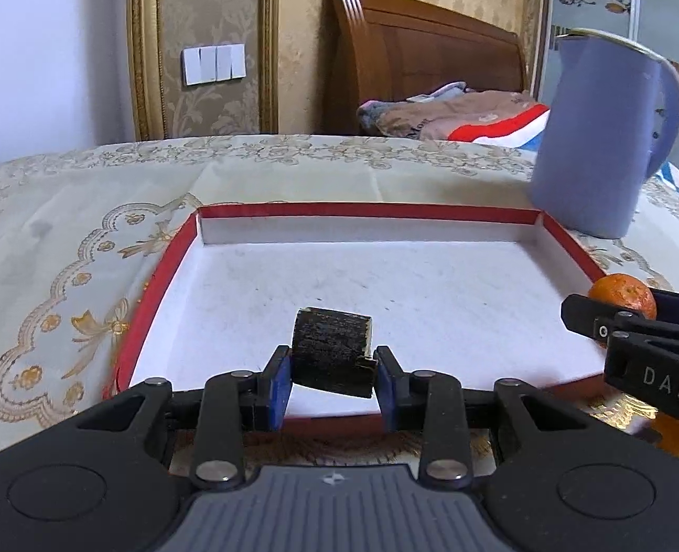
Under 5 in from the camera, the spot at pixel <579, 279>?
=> no
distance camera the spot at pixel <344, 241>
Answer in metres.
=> 0.328 m
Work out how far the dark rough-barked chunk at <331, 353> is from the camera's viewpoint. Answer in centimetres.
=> 14.2 cm
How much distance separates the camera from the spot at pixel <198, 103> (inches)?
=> 33.0 in
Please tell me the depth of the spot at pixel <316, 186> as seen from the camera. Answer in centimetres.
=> 42.7 cm
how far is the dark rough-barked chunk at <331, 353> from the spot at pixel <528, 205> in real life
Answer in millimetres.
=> 388 mm
